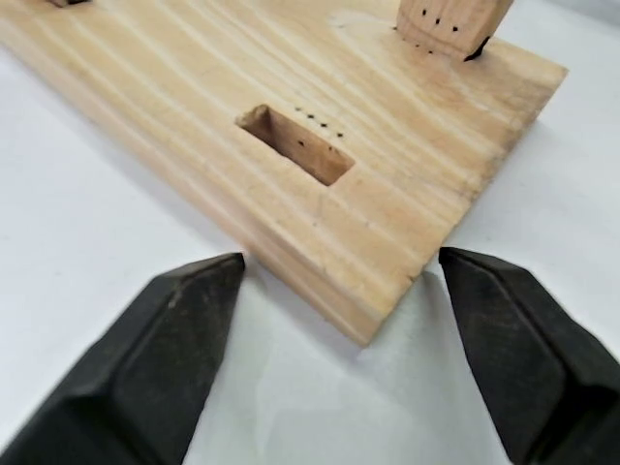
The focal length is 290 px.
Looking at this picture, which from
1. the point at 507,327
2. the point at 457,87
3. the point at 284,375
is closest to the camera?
the point at 507,327

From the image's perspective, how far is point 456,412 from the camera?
0.085 meters

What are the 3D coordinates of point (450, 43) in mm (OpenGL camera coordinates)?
(55, 91, -130)

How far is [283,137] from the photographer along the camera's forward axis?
0.102 meters

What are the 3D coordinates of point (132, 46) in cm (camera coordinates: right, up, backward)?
(-7.4, 7.6, -11.0)

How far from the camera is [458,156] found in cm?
9.6

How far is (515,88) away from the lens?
0.124m

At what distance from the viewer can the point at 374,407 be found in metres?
0.083

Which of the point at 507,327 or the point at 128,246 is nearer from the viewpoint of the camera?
the point at 507,327

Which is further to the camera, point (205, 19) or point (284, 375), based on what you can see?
point (205, 19)

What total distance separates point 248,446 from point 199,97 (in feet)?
0.355

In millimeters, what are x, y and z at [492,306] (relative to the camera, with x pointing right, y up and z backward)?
(38, -14, -68)

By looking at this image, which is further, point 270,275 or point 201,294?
point 270,275

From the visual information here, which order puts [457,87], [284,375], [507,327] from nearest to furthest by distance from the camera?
[507,327], [284,375], [457,87]

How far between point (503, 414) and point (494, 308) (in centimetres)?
2.3

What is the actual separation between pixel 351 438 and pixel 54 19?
0.189 meters

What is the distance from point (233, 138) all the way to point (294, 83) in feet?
0.113

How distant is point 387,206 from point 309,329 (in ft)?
0.149

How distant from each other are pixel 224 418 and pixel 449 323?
2.92 inches

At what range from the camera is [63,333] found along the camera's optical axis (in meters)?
0.086

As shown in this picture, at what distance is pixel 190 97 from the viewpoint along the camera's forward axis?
3.92 inches

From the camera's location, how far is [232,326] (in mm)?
91

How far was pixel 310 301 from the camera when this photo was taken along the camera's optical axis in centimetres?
9.0
